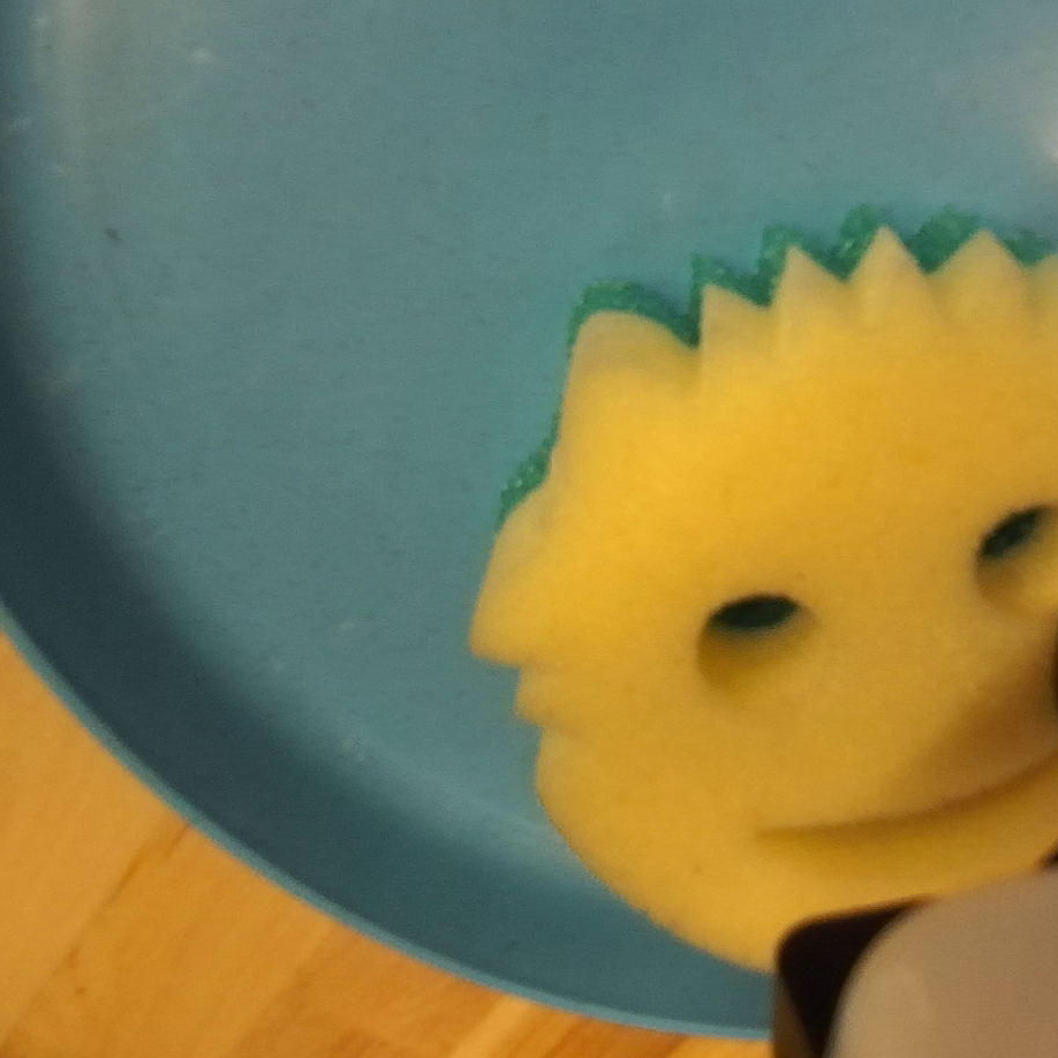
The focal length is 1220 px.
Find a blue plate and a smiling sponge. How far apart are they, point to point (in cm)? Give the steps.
Blue plate: pixel (213, 231), depth ≈ 15.7 cm
Smiling sponge: pixel (821, 490), depth ≈ 14.3 cm
Offset in the image plane ≈ 8.4 cm
Depth offset = 15.7 − 14.3 = 1.4 cm
Distance = √(offset in the image plane² + depth offset²) = √(8.4² + 1.4²) = 8.5 cm
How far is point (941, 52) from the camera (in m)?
0.15
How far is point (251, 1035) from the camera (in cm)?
23.2
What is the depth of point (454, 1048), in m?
0.24
